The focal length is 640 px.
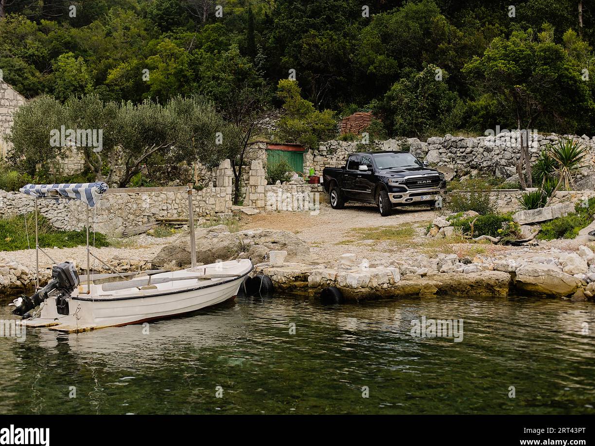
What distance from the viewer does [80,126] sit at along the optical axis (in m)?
23.8

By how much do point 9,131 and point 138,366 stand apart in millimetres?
24891

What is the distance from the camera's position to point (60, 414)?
8328 mm

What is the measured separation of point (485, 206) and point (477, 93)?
16.2m

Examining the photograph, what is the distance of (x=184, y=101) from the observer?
27.5 m

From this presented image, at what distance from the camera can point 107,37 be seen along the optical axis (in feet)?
150

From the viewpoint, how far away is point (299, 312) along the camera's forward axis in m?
14.0

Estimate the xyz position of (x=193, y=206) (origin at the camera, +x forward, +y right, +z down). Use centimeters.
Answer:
(2553, -418, -66)

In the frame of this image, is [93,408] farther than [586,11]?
No

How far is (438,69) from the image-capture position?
32769mm

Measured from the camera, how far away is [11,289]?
653 inches

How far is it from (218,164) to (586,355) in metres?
20.0

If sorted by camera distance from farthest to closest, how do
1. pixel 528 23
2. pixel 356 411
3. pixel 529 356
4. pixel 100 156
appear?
pixel 528 23 > pixel 100 156 > pixel 529 356 > pixel 356 411

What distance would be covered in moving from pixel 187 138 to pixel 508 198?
1277cm

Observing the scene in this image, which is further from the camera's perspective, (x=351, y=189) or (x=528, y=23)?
(x=528, y=23)

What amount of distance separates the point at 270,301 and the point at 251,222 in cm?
999

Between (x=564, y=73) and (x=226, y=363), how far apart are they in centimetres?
2089

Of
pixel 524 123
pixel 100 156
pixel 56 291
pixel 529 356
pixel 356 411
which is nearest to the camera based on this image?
pixel 356 411

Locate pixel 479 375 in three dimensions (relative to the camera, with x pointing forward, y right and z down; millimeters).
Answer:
(9497, 2716, 2276)

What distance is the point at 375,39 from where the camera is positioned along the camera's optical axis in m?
39.5

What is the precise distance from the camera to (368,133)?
33.3m

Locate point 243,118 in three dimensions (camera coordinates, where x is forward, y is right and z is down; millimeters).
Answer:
(30437, -2572, -4989)

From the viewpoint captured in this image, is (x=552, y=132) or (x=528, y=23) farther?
(x=528, y=23)
